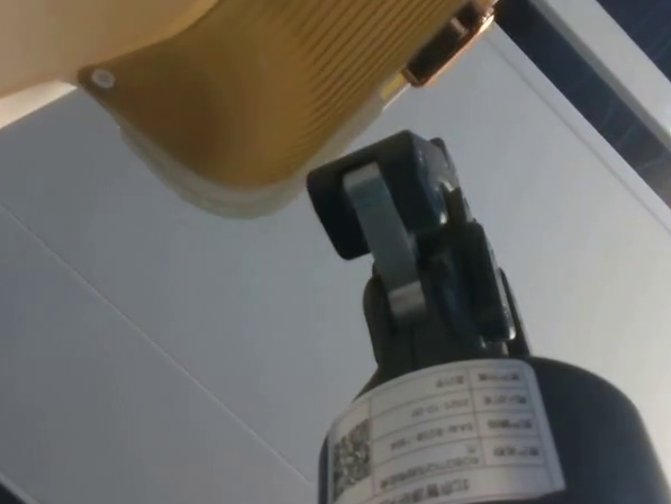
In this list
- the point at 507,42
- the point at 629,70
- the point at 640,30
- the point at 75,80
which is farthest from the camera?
the point at 640,30

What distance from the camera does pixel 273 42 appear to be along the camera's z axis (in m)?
0.39

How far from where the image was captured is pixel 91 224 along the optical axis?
4.067ft

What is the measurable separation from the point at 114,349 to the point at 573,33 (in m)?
1.39

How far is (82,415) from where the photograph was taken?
129.8 centimetres

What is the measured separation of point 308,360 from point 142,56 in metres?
0.95

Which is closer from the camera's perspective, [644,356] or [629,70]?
[644,356]

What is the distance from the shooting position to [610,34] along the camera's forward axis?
1818mm

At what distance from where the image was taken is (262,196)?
1.177 feet

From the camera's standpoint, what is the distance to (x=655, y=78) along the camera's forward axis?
6.052ft

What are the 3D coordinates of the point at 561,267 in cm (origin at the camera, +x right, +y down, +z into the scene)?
(41.6, 2.8, 126.6)

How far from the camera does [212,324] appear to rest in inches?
50.06

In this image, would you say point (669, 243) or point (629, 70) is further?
point (629, 70)

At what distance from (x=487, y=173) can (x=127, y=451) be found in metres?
0.85

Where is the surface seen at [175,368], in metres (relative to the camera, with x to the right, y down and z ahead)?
(-0.300, 0.219, 1.283)

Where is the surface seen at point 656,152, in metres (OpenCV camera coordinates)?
(0.932, -0.288, 2.006)

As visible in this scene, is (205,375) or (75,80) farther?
(205,375)

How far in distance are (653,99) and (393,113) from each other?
1009mm

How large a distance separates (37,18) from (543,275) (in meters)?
1.06

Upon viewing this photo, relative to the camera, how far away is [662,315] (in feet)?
4.24

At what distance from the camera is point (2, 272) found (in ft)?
4.12

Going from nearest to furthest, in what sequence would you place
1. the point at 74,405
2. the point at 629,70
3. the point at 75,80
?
the point at 75,80, the point at 74,405, the point at 629,70

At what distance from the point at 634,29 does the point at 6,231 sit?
177.9 centimetres
